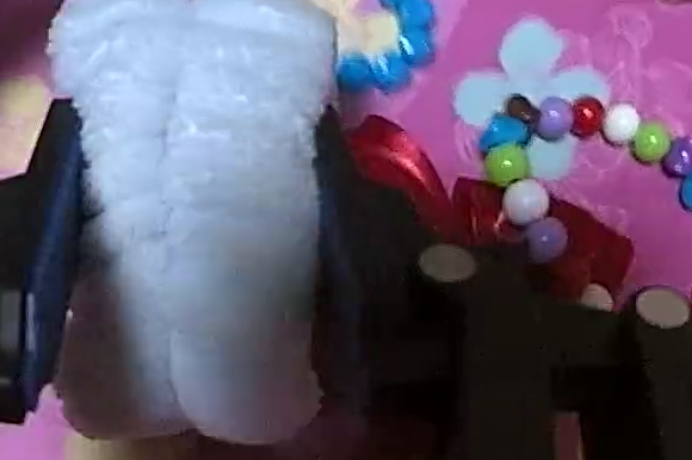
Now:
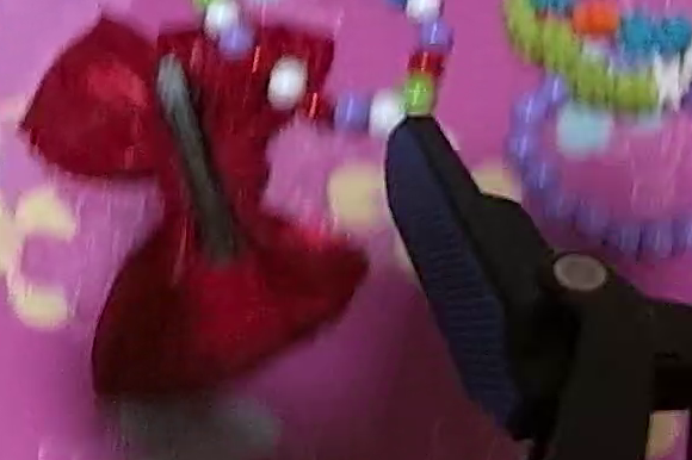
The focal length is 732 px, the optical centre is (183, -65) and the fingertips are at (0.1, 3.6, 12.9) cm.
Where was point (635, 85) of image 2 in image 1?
out of view
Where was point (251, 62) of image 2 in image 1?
[560, 262]
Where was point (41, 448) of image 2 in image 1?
out of view
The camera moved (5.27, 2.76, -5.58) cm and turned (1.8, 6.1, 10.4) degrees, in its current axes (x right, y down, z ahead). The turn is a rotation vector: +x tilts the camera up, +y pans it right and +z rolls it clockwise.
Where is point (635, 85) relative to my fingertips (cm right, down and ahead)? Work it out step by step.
Same point in image 1: out of view, so can't triangulate
Depth by eye ~ 14.7 cm
Right of the camera ~ 10.7 cm
Down from the camera ~ 3.5 cm
Offset = (right, down, depth) - fingertips = (10.7, 3.5, 14.7) - (0.1, 3.6, 12.9) = (10.6, -0.1, 1.8) cm
Between the fingers? no
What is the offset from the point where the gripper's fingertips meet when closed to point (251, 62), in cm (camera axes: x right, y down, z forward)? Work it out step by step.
Same point in image 1: (560, 262)
Lens distortion: too large to triangulate
Depth by eye ~ 18.2 cm
Right of the camera = (x - centre x) * depth / focal length = (251 - 183) * 18.2 / 732 = 1.7 cm
Down from the camera = (y - centre y) * depth / focal length = (62 - (-65)) * 18.2 / 732 = 3.2 cm
Offset = (right, down, depth) - fingertips = (1.7, 3.2, 18.2) - (0.1, 3.6, 12.9) = (1.6, -0.4, 5.3) cm
Between the fingers? no
